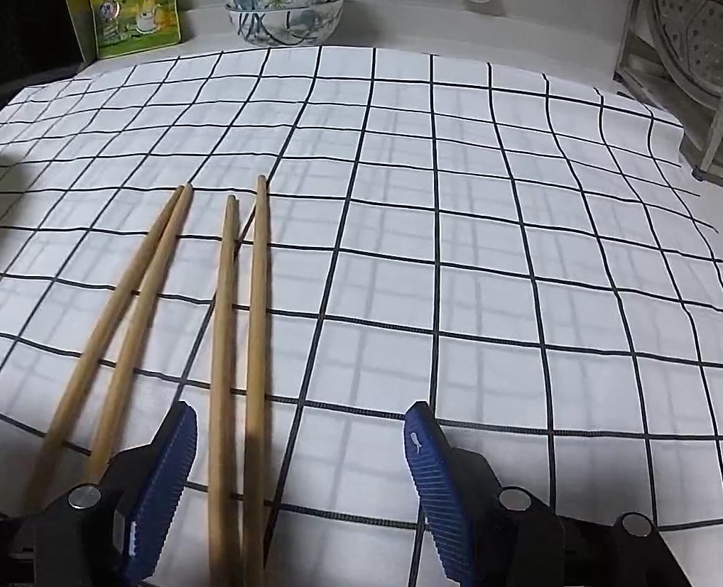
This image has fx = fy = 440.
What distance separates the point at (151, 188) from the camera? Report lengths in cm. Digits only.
23.7
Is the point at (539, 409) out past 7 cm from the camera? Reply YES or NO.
YES.
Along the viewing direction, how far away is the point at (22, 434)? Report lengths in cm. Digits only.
13.2
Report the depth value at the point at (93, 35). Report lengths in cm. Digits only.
42.5
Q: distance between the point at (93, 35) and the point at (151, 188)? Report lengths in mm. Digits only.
406
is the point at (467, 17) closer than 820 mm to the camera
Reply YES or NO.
YES.
